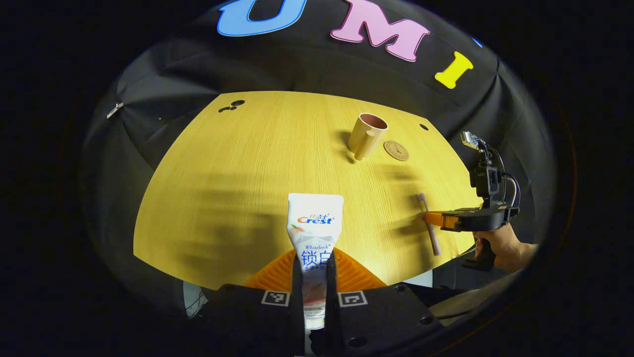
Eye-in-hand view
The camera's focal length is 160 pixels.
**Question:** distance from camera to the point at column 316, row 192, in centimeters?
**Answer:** Its depth is about 32.4 centimeters.

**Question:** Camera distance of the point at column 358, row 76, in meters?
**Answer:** It's 0.478 meters away.

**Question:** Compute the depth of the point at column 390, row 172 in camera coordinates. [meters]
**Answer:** 0.393 meters, roughly.

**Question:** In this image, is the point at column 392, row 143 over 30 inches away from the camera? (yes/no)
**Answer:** no

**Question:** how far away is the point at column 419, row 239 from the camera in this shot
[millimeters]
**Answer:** About 289 millimeters from the camera.

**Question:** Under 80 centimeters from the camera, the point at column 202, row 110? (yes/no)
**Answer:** yes

